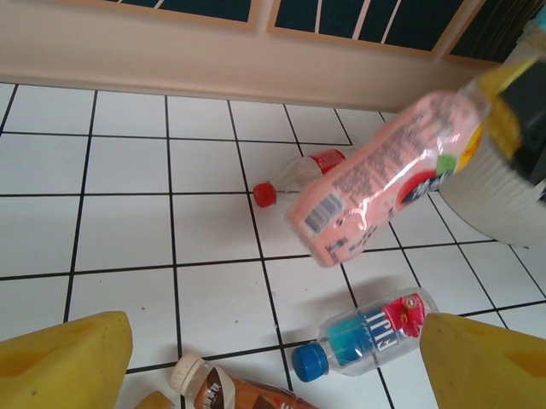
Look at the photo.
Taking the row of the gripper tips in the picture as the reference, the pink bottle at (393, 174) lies above it.
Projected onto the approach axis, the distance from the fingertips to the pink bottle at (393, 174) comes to 6.2 inches.
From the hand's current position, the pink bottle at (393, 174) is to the right.
